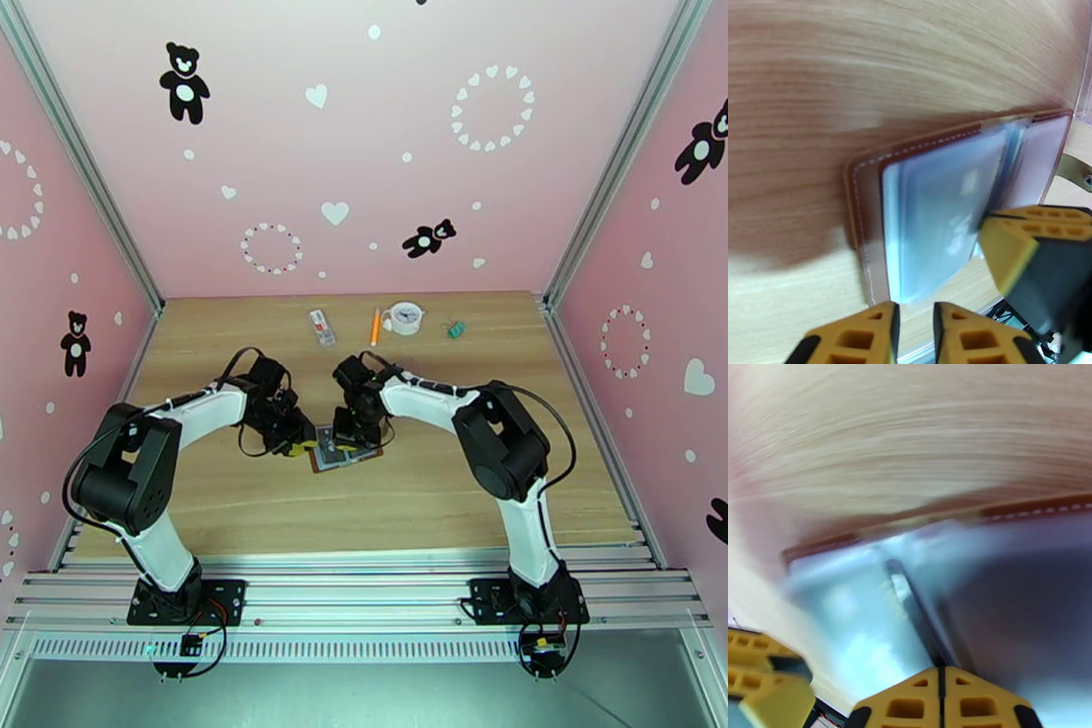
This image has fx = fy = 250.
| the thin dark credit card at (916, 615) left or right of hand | Left |
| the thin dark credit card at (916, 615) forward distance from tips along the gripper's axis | 1 cm |
